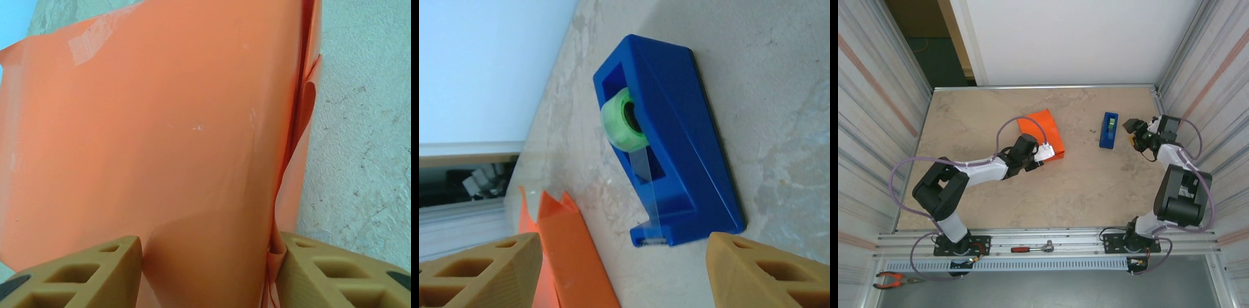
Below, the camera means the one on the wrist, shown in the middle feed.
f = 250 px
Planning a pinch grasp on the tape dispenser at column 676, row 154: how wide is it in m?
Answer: To fit around the tape dispenser at column 676, row 154, the fingers should spread 0.080 m.
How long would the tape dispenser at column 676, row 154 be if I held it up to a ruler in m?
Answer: The real-world length of the tape dispenser at column 676, row 154 comes to approximately 0.142 m.
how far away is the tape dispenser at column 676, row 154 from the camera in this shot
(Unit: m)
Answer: From the lens, the tape dispenser at column 676, row 154 is about 0.165 m away.
